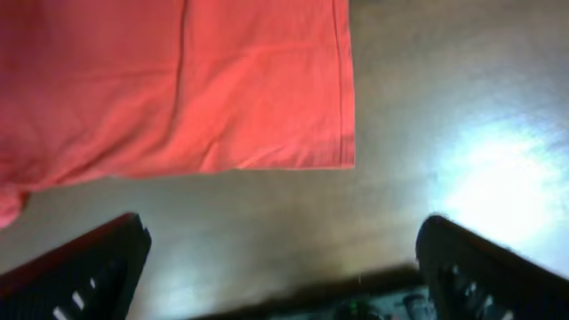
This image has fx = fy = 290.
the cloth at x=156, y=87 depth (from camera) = 13 inches
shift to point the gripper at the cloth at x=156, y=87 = 6 inches left, then 0 inches up
